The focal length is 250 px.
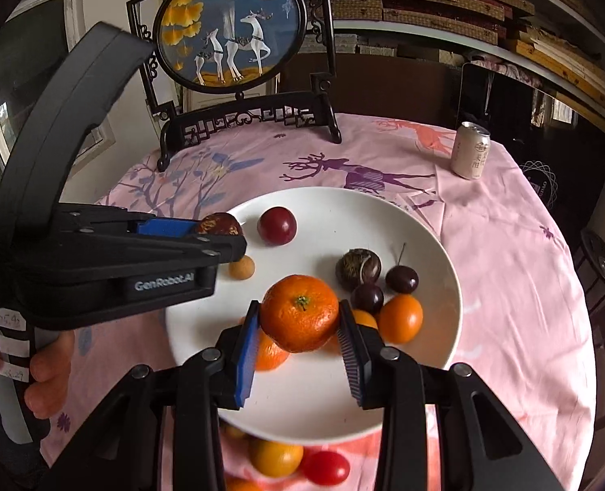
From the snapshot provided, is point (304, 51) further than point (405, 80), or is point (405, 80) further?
point (304, 51)

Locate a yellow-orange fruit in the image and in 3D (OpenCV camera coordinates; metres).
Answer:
(275,458), at (-0.016, 0.132, 0.111)

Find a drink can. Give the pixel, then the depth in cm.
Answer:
(471, 151), 31.3 cm

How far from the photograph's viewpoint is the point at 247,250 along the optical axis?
0.262m

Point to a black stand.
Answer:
[230,34]

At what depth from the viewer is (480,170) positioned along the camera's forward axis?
0.333 metres

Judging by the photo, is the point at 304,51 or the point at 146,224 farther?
the point at 304,51

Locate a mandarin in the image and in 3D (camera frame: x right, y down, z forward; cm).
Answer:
(300,318), at (-0.1, 3.1, 10.3)

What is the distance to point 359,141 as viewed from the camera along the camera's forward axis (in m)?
0.451

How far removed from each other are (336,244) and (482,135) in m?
0.311

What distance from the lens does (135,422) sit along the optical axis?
0.135 feet

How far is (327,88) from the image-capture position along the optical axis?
1.444 feet

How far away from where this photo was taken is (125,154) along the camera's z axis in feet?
3.435

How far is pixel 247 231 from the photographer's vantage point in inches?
10.73

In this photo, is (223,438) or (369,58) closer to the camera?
(223,438)

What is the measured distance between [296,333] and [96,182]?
1.368 meters

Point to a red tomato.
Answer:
[326, 468]

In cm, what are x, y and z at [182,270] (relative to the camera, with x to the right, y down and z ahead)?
(-4.4, 0.9, 8.4)

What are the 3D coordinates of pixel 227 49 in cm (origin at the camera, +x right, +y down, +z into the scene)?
(-14.5, -38.4, 35.7)

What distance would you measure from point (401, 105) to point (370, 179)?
0.831m

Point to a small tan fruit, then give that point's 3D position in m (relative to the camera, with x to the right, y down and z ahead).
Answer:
[241, 269], at (-0.056, 0.022, 0.224)

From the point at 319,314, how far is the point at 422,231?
0.568 feet

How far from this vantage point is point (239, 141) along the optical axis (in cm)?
49.0
